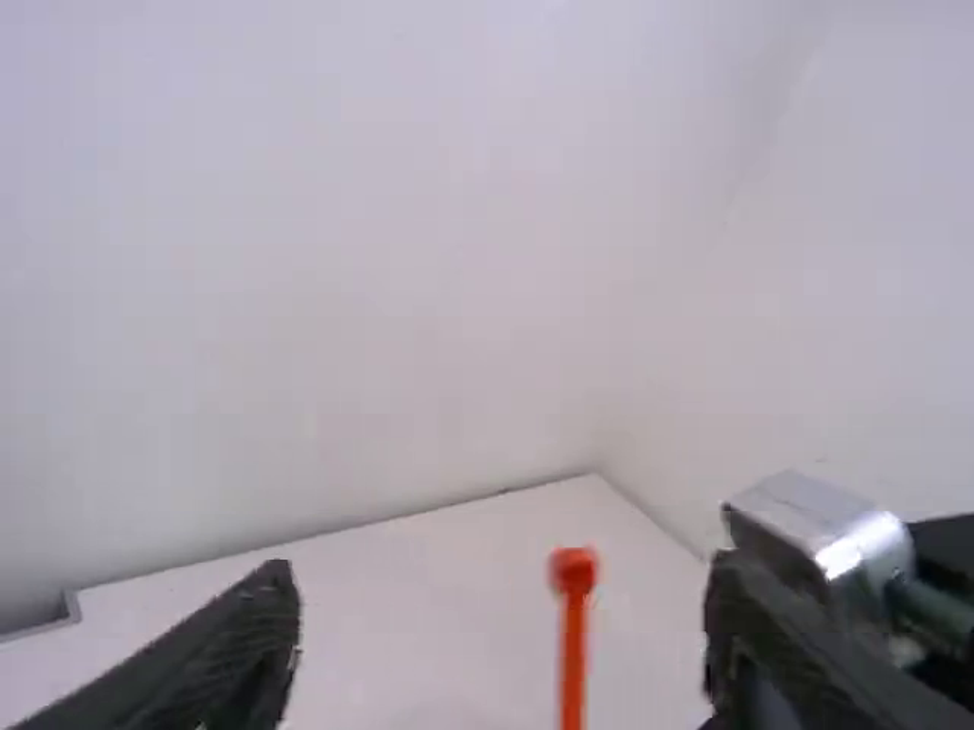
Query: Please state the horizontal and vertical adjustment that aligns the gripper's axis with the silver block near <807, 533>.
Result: Right by 7.5 centimeters / down by 2.7 centimeters.
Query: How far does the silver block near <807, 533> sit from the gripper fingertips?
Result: Roughly 9.0 centimeters.
